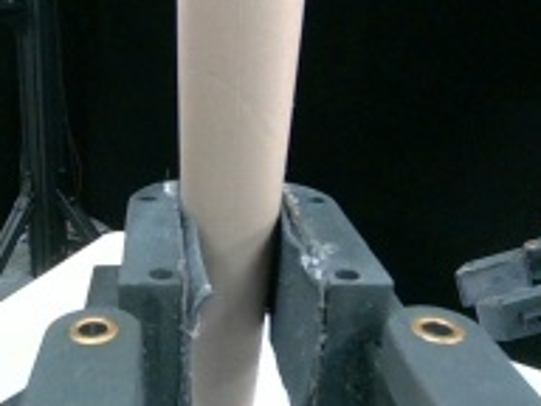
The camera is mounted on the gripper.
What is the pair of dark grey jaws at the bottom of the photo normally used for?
They are normally used for gripping and holding objects.
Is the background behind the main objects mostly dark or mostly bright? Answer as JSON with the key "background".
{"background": "dark"}
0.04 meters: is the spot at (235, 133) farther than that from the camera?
yes
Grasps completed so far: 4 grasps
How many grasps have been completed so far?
4 grasps have been completed so far.
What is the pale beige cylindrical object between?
The two dark gripper jaws
